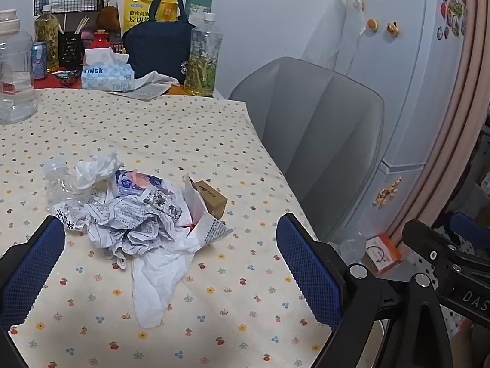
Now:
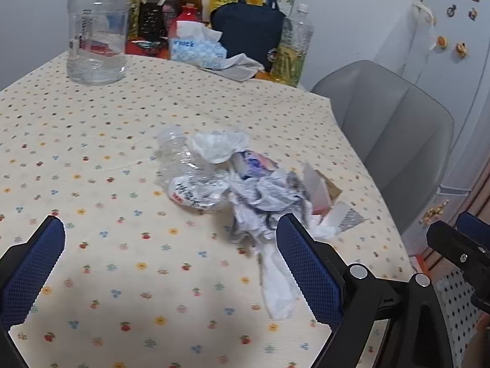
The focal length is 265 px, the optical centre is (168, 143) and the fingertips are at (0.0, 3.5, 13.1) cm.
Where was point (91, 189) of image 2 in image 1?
out of view
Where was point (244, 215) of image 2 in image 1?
[96, 234]
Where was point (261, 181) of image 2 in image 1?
[118, 202]
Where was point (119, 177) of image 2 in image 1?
[17, 208]
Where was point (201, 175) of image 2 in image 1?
[79, 199]
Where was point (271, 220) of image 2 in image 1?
[128, 237]
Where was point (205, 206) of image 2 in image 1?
[78, 228]
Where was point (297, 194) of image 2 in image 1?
[153, 211]
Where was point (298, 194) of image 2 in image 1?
[154, 211]
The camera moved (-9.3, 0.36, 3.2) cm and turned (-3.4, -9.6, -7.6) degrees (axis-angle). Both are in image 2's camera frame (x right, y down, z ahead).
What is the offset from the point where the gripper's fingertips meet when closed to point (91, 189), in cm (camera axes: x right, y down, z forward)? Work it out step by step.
In image 1: out of view, so can't triangulate
Depth ≈ 26.2 cm
Right of the camera ≈ -8.0 cm
Down from the camera ≈ 4.7 cm
From the fingertips = (right, down, depth) - fingertips = (-8.0, 4.7, 26.2) - (0.0, 3.5, 13.1) = (-8.0, 1.2, 13.1) cm
Between the fingers? no
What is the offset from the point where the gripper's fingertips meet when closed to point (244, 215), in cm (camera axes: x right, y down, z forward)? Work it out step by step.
In image 1: (96, 234)
Lens distortion: too large to triangulate
Depth ≈ 19.3 cm
Right of the camera ≈ 5.9 cm
Down from the camera ≈ 5.5 cm
From the fingertips = (right, down, depth) - fingertips = (5.9, 5.5, 19.3) - (0.0, 3.5, 13.1) = (5.9, 2.0, 6.2) cm
Between the fingers? no
